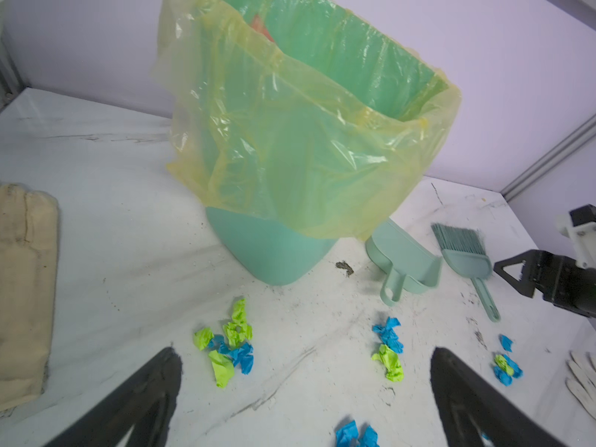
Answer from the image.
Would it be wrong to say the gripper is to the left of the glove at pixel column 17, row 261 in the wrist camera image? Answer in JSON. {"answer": "yes"}
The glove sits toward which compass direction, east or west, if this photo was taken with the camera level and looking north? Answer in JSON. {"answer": "west"}
